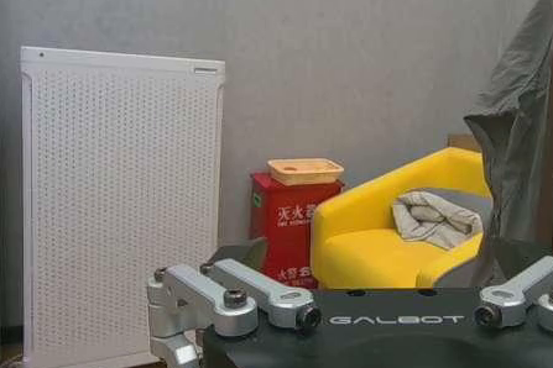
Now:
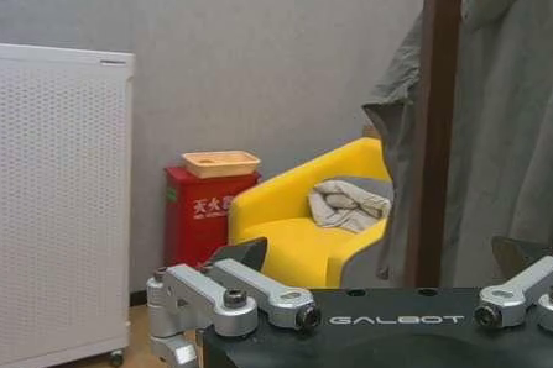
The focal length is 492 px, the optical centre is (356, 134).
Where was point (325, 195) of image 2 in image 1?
[410, 207]
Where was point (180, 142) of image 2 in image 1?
[266, 149]
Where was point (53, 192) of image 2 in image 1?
[150, 196]
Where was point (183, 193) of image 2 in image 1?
[268, 200]
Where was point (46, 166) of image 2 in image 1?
[144, 171]
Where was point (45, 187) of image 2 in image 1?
[142, 191]
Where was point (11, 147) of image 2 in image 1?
[113, 153]
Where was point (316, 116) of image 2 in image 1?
[399, 124]
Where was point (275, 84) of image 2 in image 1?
[359, 92]
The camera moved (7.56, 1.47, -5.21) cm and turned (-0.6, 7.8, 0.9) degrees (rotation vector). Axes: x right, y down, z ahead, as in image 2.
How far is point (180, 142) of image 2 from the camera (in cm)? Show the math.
Same point in image 1: (266, 149)
Lens distortion: small
With the camera's turn undone = (266, 149) rotated by (0.6, -7.8, -0.9) degrees = (195, 146)
Disparity in x = 195 − 180 = 15 px
Pixels from centre = 195 − 356 = -161 px
Depth = (focal length × move right − pixels from centre × move ahead) ÷ disparity = (492 × 7.56 − (-161) × (-5.21)) ÷ 15 = (3719.52 − 838.81) ÷ 15 = 2880.71 ÷ 15 = 192.0 cm
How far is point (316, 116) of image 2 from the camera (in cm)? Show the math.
Same point in image 1: (399, 124)
Lens distortion: small
With the camera's turn undone = (399, 124) rotated by (0.6, -7.8, -0.9) degrees = (332, 119)
Disparity in x = 332 − 316 = 16 px
Pixels from centre = 332 − 356 = -24 px
Depth = (focal length × move right − pixels from centre × move ahead) ÷ disparity = (492 × 7.56 − (-24) × (-5.21)) ÷ 16 = (3719.52 − 125.04) ÷ 16 = 3594.48 ÷ 16 = 224.7 cm
